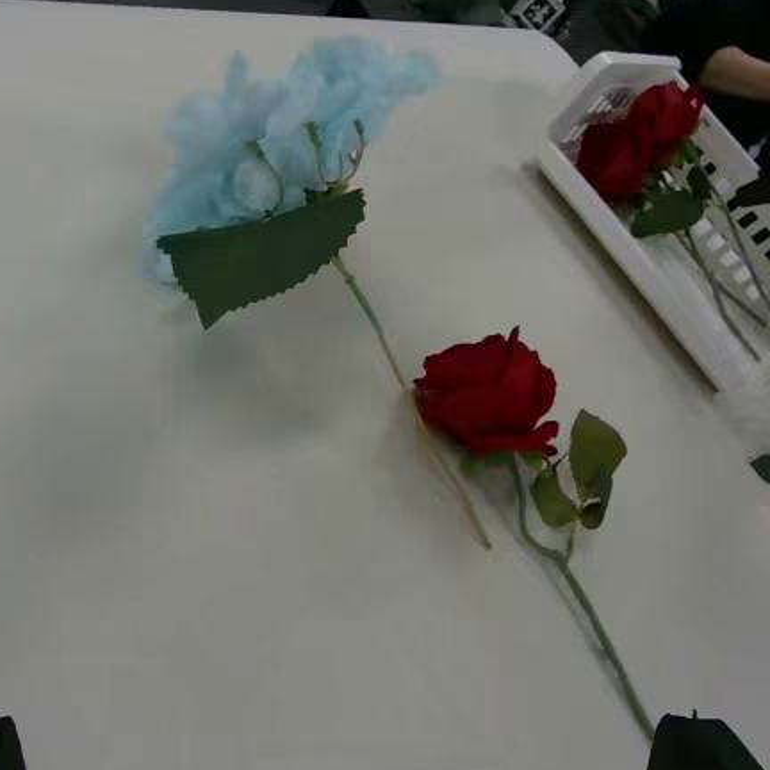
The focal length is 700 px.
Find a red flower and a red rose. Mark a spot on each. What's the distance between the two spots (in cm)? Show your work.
Red flower: at (614, 161), depth ≈ 72.8 cm
Red rose: at (492, 394), depth ≈ 39.1 cm
Offset in the image plane ≈ 31.7 cm
Depth offset = 72.8 - 39.1 = 33.7 cm
Distance = sqrt(offset in the image plane^2 + depth offset^2) = sqrt(31.7^2 + 33.7^2) = 46.3 cm
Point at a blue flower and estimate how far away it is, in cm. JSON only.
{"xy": [239, 152], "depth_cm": 31.9}
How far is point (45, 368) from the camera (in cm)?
31.2
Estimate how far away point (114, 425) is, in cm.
31.7
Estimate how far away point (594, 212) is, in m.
0.680
